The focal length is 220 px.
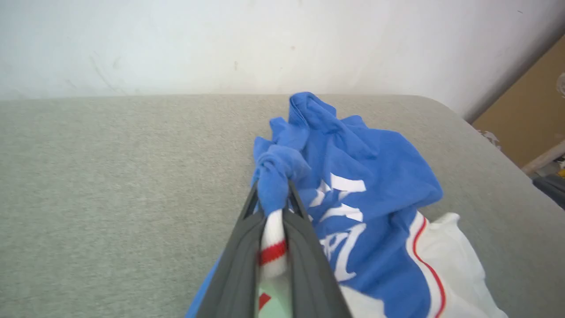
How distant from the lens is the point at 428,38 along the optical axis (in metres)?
0.57

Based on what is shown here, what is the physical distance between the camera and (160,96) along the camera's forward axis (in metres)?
0.35

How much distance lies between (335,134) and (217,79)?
322 millimetres

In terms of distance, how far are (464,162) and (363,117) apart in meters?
0.20

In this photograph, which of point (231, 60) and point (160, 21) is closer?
point (160, 21)

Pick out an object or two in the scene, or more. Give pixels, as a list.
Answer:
- pale bar (545, 156)

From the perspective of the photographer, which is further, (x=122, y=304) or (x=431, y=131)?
(x=431, y=131)

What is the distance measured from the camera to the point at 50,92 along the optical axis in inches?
15.95

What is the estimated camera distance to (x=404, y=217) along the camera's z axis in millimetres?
232

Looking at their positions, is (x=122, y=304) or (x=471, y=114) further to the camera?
(x=471, y=114)

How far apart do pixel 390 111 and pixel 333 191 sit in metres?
0.32

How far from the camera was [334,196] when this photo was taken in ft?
0.77

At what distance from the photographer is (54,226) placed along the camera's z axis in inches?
7.20

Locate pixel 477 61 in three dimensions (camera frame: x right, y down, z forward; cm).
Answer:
(64.7, -30.3, 69.6)

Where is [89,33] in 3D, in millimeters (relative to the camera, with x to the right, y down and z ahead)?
(-327, -204, 357)

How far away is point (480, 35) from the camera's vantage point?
617mm

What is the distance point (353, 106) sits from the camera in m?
0.44

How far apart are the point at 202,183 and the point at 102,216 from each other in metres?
0.09
